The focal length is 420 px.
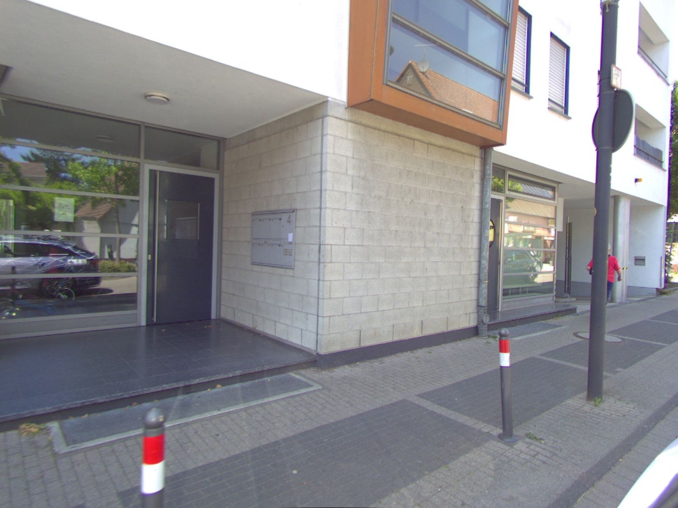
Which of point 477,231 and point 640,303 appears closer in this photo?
point 477,231

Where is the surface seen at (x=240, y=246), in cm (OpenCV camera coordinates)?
(-148, -11, 634)

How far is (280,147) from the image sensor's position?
550 centimetres

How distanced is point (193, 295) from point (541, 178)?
7.84 m

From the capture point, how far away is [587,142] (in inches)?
376

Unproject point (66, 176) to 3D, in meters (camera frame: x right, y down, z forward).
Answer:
(-7.49, -2.05, 11.42)

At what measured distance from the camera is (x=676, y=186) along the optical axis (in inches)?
630

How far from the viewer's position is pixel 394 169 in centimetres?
545

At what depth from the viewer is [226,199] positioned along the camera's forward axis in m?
6.73

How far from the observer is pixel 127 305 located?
5898mm

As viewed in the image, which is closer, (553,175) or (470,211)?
(470,211)

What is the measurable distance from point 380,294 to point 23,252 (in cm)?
1050

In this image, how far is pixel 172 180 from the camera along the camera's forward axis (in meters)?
6.24

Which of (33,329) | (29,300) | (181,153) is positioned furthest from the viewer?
(181,153)

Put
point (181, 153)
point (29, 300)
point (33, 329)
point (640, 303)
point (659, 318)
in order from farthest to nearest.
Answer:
point (640, 303)
point (659, 318)
point (181, 153)
point (29, 300)
point (33, 329)

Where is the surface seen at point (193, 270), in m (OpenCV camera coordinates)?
(-2.25, 0.24, 6.48)

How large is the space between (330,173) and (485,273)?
461 centimetres

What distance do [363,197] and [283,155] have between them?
1.22 metres

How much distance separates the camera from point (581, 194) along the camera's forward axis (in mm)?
12730

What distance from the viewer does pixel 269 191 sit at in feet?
18.8

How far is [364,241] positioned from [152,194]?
10.6 ft

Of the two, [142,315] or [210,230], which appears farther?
[210,230]

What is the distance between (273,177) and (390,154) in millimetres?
1587
